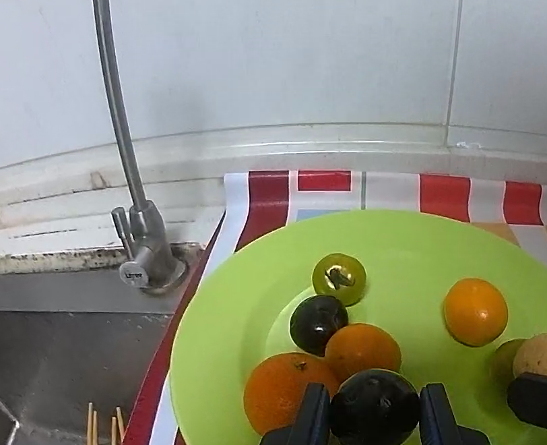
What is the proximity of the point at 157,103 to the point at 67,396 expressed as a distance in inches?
9.17

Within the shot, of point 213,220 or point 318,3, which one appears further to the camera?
point 213,220

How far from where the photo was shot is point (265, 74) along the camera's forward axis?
31.0 centimetres

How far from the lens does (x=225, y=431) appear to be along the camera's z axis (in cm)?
15.8

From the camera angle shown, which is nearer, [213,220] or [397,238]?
[397,238]

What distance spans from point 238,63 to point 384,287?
0.665ft

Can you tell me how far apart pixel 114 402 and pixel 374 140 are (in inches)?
10.47

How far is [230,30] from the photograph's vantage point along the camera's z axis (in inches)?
11.59

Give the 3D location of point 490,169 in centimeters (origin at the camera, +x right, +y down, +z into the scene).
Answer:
(17.4, -4.8, 30.4)

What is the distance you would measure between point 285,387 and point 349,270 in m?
0.089

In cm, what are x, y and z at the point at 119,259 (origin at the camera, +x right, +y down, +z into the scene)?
(-12.9, 2.6, 32.7)

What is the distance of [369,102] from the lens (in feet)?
1.019

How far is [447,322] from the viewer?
0.190 metres

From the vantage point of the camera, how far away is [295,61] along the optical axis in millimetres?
302

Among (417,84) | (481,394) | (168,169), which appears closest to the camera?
(481,394)

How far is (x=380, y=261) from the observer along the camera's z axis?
0.829ft

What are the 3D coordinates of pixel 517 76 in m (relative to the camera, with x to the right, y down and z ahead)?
(0.183, -0.125, 0.274)

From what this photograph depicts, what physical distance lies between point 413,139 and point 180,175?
0.195m

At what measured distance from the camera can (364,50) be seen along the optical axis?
0.947 ft

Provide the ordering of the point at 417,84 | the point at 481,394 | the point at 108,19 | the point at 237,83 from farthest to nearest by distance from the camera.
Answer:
the point at 237,83 → the point at 417,84 → the point at 108,19 → the point at 481,394

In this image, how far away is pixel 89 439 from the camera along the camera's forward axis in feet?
0.651

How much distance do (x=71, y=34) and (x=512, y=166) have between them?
39.3cm

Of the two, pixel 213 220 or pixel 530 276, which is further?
pixel 213 220
